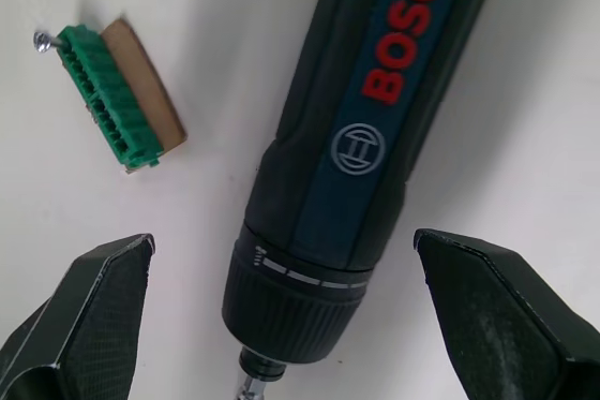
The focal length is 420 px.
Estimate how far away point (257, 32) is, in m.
0.129
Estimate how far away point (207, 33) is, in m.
0.134
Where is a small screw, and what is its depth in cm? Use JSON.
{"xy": [44, 42], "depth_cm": 14.3}
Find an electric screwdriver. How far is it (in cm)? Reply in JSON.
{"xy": [391, 26], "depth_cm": 9.1}
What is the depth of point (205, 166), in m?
0.145
